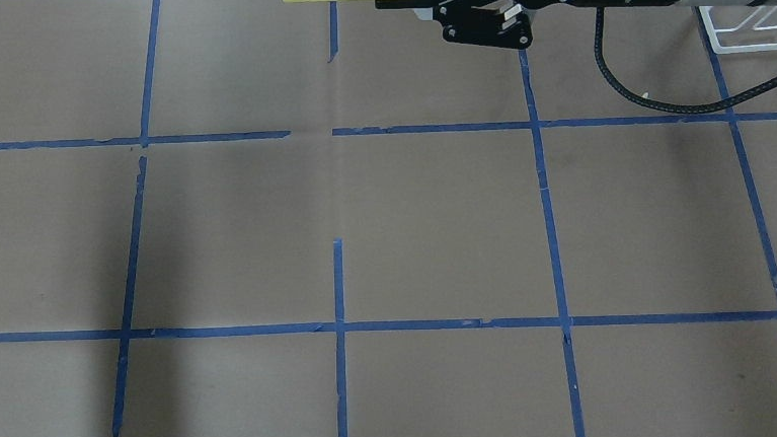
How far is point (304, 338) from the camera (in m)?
0.782
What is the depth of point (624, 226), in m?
0.814
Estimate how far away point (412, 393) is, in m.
0.752
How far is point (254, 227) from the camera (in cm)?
83.6
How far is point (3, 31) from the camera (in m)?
0.980
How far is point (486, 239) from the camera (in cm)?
81.7
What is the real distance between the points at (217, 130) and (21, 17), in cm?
33.8
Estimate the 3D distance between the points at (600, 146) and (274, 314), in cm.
43.9
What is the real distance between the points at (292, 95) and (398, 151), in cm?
15.5
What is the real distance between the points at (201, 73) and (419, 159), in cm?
30.9
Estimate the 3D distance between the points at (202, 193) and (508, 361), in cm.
40.0
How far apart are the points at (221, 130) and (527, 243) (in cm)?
39.5
